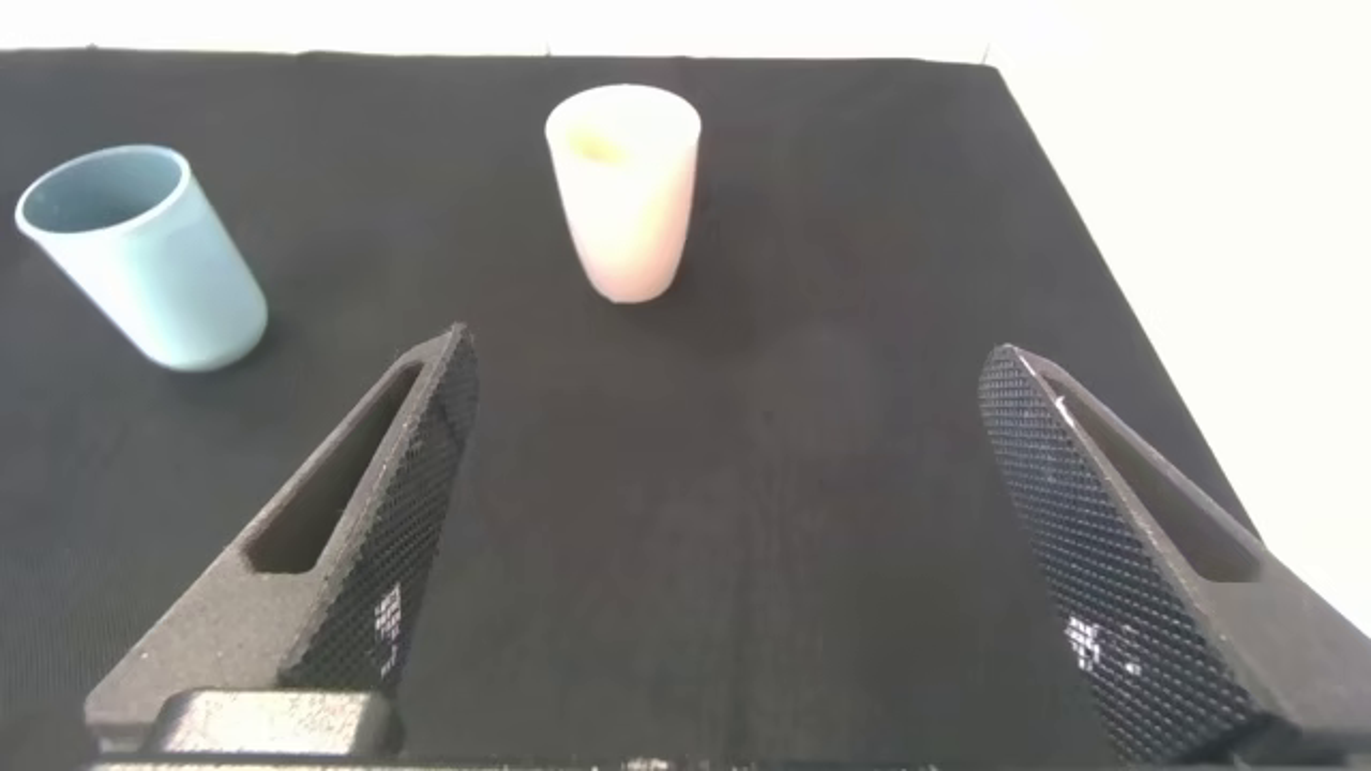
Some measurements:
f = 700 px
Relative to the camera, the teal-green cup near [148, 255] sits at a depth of 12.7 in.
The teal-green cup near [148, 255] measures 2.9 in across.
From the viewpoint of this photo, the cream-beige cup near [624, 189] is 13.6 in away.
